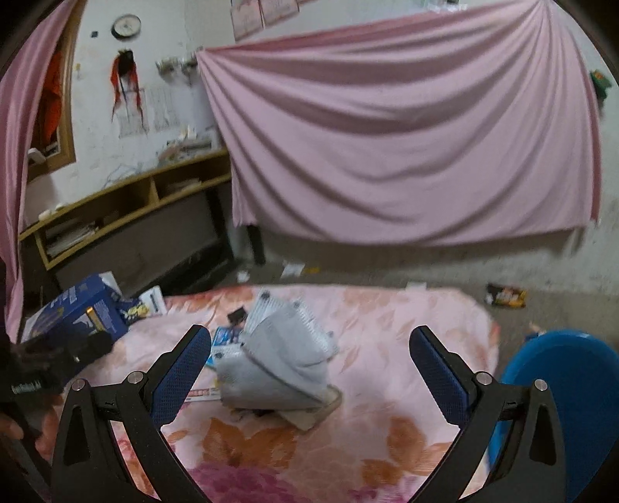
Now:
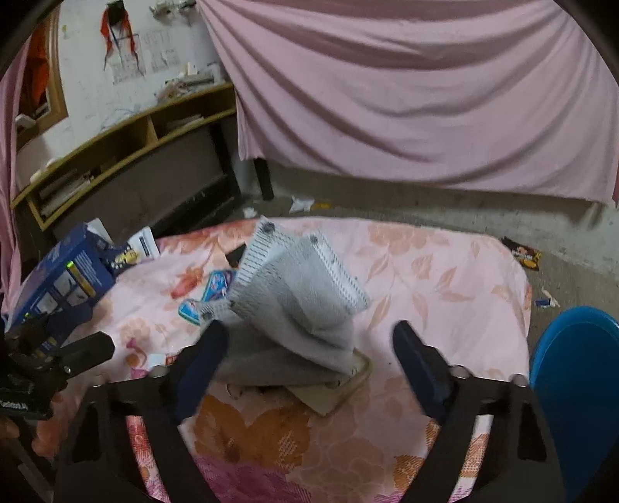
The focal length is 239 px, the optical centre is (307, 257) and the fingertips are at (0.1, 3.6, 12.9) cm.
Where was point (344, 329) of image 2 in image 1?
[320, 369]
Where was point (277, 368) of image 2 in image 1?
[271, 395]
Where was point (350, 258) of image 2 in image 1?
[327, 318]
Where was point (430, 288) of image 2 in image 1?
[391, 336]
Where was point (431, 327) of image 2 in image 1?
[392, 366]
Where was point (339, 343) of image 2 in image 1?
[316, 378]
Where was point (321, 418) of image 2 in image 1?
[304, 434]
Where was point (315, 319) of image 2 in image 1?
[299, 358]
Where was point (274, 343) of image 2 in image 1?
[269, 374]
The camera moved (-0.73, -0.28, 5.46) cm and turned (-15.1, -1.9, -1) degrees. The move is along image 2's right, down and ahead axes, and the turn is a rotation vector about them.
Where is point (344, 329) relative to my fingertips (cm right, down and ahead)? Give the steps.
Same point in image 1: (320, 369)
Lens distortion: too large to triangulate
Depth ~ 12.9 cm
Right of the camera ~ 2.1 cm
Down from the camera ~ 4.1 cm
Offset = (right, down, depth) - fingertips = (2.1, 4.1, 12.9) - (0.1, 3.6, 12.9) = (2.0, 0.5, 0.0) cm
If I closed now, would that point be between the fingertips? yes
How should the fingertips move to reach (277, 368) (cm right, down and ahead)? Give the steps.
Same point in image 1: (271, 395)
Lens distortion: too large to triangulate
Depth ~ 11.5 cm
Right of the camera ~ -1.6 cm
Down from the camera ~ 5.8 cm
Offset = (right, down, depth) - fingertips = (-1.6, 5.8, 11.5) - (0.1, 3.6, 12.9) = (-1.7, 2.2, -1.4) cm
If I closed now, would that point be between the fingertips? maybe
